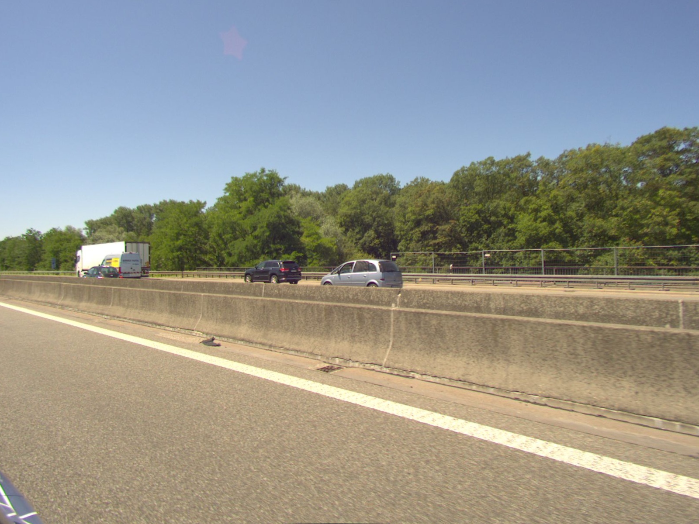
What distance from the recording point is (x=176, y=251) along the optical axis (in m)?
61.5

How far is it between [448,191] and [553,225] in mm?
20464

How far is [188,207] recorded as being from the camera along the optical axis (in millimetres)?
66195

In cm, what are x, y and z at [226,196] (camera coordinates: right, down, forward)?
(-1748, -905, 6125)

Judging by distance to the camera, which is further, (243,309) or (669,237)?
(669,237)

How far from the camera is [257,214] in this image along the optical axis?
57.2m

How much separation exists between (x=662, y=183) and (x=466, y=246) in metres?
26.3

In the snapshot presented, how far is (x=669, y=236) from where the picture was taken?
174ft

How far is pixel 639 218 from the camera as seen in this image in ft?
174

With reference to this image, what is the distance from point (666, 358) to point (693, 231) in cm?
6570

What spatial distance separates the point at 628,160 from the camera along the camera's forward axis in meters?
55.2

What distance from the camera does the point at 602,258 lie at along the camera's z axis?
187 feet

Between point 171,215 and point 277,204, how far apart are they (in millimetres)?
19186

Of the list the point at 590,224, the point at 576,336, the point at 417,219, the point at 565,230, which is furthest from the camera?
the point at 417,219

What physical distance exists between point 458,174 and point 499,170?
6380mm

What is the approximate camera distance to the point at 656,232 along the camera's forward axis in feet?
175

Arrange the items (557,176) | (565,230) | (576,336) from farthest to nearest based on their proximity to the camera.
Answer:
(557,176), (565,230), (576,336)

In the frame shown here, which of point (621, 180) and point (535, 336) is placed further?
point (621, 180)

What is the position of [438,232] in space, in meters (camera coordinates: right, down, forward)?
(14.18, -4.61, 70.27)

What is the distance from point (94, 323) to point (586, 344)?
11457 millimetres

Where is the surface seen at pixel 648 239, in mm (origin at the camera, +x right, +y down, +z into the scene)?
(36515, -2622, 54191)

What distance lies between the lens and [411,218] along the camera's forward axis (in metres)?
73.1

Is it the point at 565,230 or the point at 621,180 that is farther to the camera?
the point at 565,230
